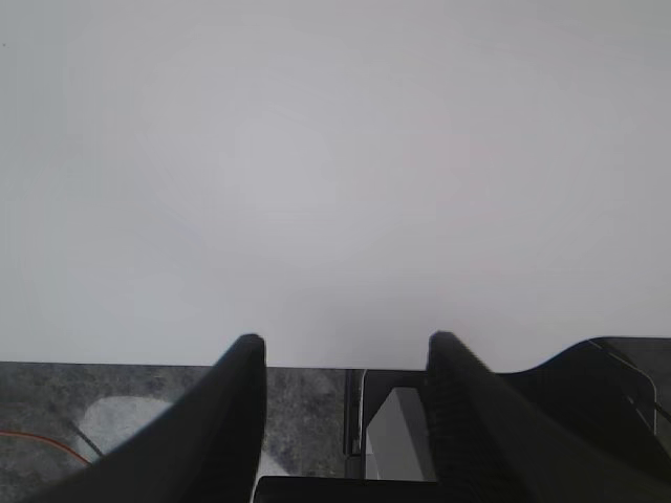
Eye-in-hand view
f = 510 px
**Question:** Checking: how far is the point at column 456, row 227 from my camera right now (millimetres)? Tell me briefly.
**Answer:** Roughly 324 mm.

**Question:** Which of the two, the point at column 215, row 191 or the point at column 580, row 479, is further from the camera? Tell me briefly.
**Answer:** It would be the point at column 215, row 191.

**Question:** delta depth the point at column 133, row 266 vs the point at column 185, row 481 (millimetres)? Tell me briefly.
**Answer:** By about 260 mm.

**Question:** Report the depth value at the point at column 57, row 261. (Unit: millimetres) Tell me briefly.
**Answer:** 324 mm from the camera.

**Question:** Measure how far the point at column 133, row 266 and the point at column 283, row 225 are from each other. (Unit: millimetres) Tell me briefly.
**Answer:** Around 97 mm, point to point.

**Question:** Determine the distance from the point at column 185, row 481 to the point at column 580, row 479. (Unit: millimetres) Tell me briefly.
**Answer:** About 49 mm.

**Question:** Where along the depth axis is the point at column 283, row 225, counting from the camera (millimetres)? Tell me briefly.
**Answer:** It's 324 mm away.

